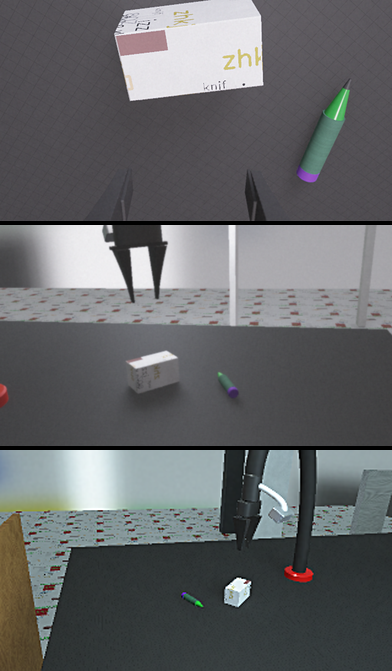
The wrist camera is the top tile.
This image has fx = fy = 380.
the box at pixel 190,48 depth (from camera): 21 cm
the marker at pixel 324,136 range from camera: 28 cm
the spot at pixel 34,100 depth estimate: 28 cm
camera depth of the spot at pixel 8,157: 30 cm
